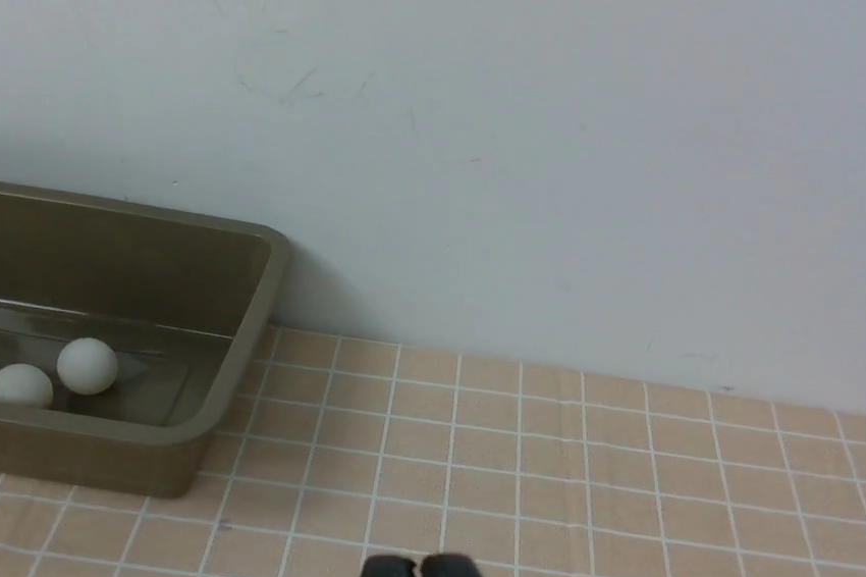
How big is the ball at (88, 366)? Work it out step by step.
Actual size ≈ 3.9 cm
Endpoints: (57, 366), (117, 366)
Size in pixels = 117 − 57 = 60 px
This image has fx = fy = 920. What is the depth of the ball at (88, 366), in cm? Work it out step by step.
Depth = focal length × actual size ÷ size in pixels = 920 × 3.9 ÷ 60 = 59.8 cm
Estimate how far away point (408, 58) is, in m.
0.573
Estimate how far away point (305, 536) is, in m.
0.580
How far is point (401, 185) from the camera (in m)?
0.633
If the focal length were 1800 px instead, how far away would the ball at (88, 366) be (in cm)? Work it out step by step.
Depth = focal length × actual size ÷ size in pixels = 1800 × 3.9 ÷ 60 = 117.0 cm
